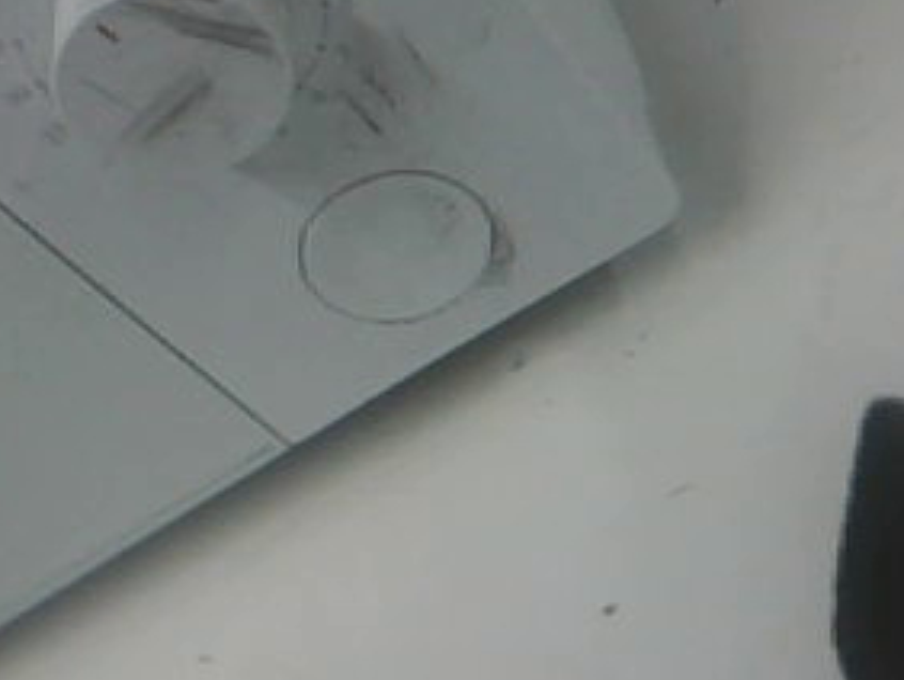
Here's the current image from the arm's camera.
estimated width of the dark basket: not in the image
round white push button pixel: x=399, y=255
